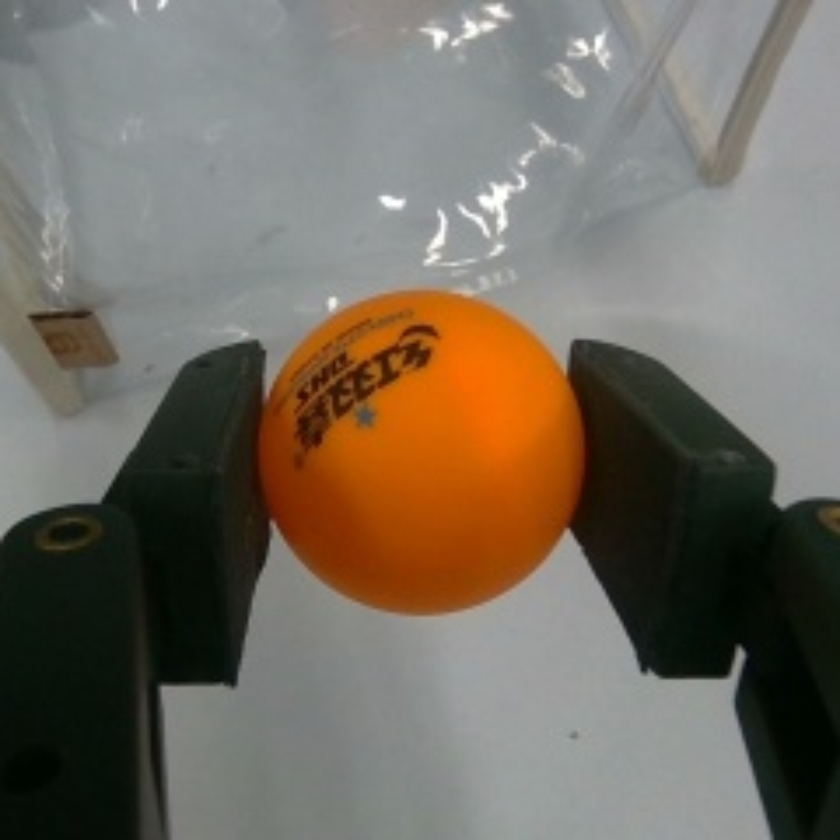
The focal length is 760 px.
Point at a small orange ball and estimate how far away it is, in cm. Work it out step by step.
Location: (421, 442)
Endpoints: (308, 564), (534, 339)
Size in the image = √((534 - 308)² + (564 - 339)²) = 319 px
Real size ≈ 4.0 cm
Distance = focal length · real size / size in the image = 760 · 4.0 / 319 = 9.5 cm
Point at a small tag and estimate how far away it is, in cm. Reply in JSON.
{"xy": [71, 330], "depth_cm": 21.7}
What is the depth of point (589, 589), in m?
0.235
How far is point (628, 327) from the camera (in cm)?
25.4
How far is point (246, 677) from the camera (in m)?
0.237
